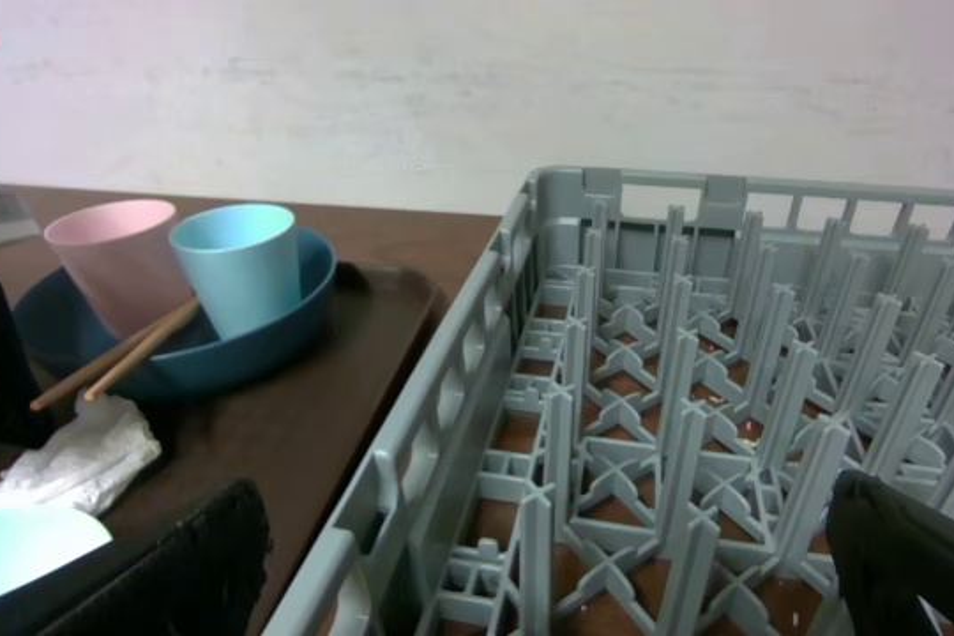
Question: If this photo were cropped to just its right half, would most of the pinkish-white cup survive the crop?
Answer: no

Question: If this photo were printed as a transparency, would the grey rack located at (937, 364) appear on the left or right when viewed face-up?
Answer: right

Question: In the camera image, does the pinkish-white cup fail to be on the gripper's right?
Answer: yes

